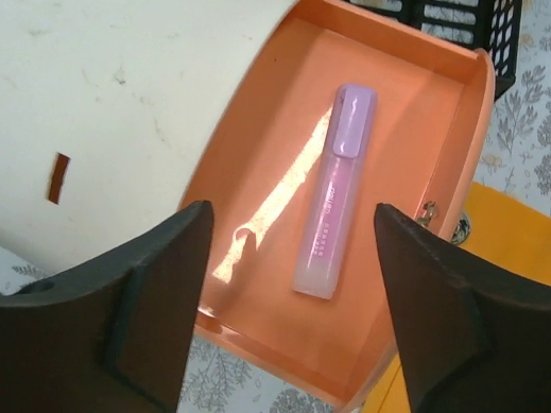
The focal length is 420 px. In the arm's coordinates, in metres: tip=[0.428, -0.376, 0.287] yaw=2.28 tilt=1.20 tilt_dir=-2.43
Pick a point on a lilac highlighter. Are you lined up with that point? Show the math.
Lilac highlighter: pixel (333, 192)
Where the gripper would land if lowered straight down: (297, 240)
Error right in the image ≈ 0.019 m
Error up in the image ≈ 0.024 m
Image right, in the arm's axes = (cos(yaw), sin(yaw)) = (cos(2.28), sin(2.28)) = (-0.651, 0.759)
Image up, in the arm's axes = (-sin(yaw), cos(yaw)) = (-0.759, -0.651)
Move = error right * image right + error up * image up = 0.019 * (-0.651, 0.759) + 0.024 * (-0.759, -0.651) = (-0.031, -0.001) m
Target = tip + move = (0.428, -0.376) + (-0.031, -0.001) = (0.397, -0.377) m
Length of the move = sqrt((-0.031)^2 + (-0.001)^2) = 0.031 m
Lined up (within 0.02 m)? 0.031 >= 0.02, so no
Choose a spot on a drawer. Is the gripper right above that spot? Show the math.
Drawer: pixel (283, 254)
Where the gripper would land if lowered straight down: (297, 240)
Error right in the image ≈ -0.007 m
Error up in the image ≈ -0.006 m
Image right, in the arm's axes = (cos(yaw), sin(yaw)) = (cos(2.28), sin(2.28)) = (-0.651, 0.759)
Image up, in the arm's axes = (-sin(yaw), cos(yaw)) = (-0.759, -0.651)
Move = error right * image right + error up * image up = -0.007 * (-0.651, 0.759) + (-0.006) * (-0.759, -0.651) = (0.009, -0.001) m
Target = tip + move = (0.428, -0.376) + (0.009, -0.001) = (0.437, -0.377) m
Length of the move = sqrt(0.009^2 + (-0.001)^2) = 0.009 m
Lined up (within 0.02 m)? 0.009 < 0.02, so yes
